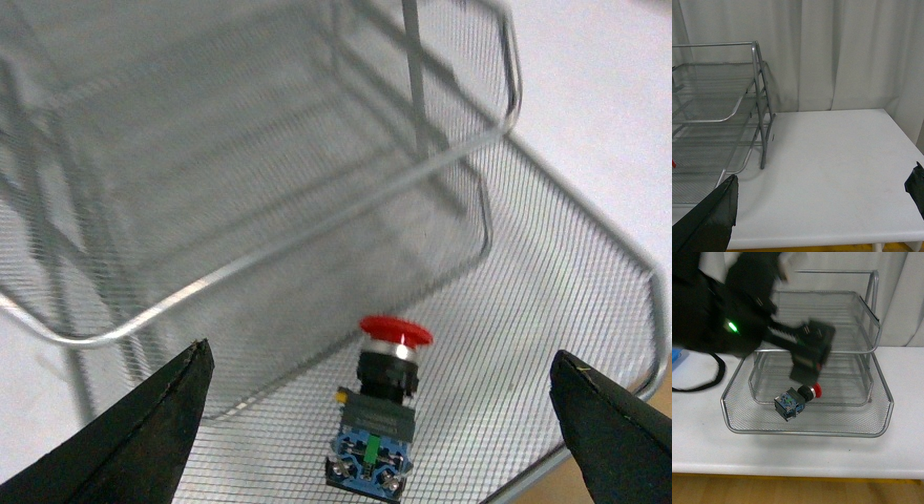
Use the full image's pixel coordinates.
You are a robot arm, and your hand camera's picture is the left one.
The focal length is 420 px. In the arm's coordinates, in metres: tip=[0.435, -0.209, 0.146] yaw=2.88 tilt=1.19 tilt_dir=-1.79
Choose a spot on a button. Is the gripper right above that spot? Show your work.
Button: at (383, 421)
Where the gripper would land: (370, 462)
Gap right in the image ≈ 0.008 m
Gap up in the image ≈ 0.018 m
Image right, in the arm's axes = (cos(yaw), sin(yaw)) = (cos(2.88), sin(2.88)) = (-0.966, 0.259)
Image up, in the arm's axes = (-sin(yaw), cos(yaw)) = (-0.259, -0.966)
Move = gap right * image right + gap up * image up = 0.008 * (-0.966, 0.259) + 0.018 * (-0.259, -0.966) = (-0.012, -0.015) m
Goal = tip + move = (0.435, -0.209) + (-0.012, -0.015) = (0.423, -0.224) m
Length of the move = sqrt((-0.012)^2 + (-0.015)^2) = 0.019 m
Lined up (within 0.02 m)? 0.019 < 0.02, so yes
